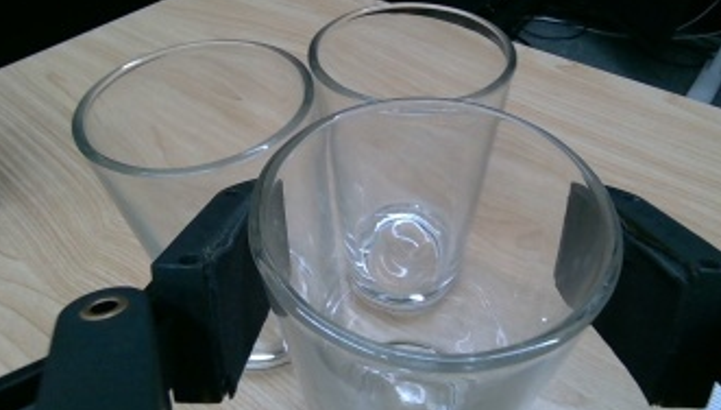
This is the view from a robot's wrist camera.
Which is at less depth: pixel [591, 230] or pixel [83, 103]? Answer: pixel [591, 230]
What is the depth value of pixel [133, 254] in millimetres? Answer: 232
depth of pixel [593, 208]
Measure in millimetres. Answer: 83
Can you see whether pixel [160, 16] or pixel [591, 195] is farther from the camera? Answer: pixel [160, 16]
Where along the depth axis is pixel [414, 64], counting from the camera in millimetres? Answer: 173
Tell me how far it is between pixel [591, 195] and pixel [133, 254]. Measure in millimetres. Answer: 213
